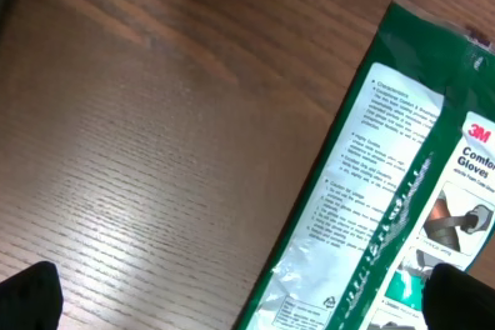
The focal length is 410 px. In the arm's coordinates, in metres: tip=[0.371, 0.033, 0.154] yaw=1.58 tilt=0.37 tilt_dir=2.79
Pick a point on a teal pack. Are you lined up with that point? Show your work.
Teal pack: pixel (449, 115)
Spot straight below the gripper: (202, 168)
Error right in the picture ≈ 0.154 m
Error up in the picture ≈ 0.035 m
Picture right, in the arm's axes = (cos(yaw), sin(yaw)) = (cos(1.58), sin(1.58)) = (-0.009, 1.000)
Picture up, in the arm's axes = (-sin(yaw), cos(yaw)) = (-1.000, -0.009)
Move = error right × picture right + error up × picture up = 0.154 × (-0.009, 1.000) + 0.035 × (-1.000, -0.009) = (-0.036, 0.154) m
Target = tip + move = (0.371, 0.033) + (-0.036, 0.154) = (0.335, 0.187) m
Length of the move = √((-0.036)² + 0.154²) = 0.158 m
Lined up (within 0.02 m)? 0.158 ≥ 0.02, so no
